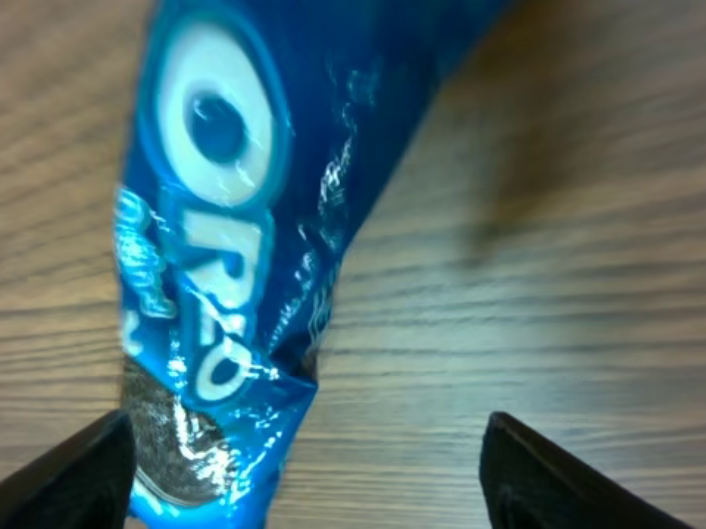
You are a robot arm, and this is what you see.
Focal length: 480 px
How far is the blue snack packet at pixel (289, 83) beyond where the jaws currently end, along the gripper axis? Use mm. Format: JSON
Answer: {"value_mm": 13}
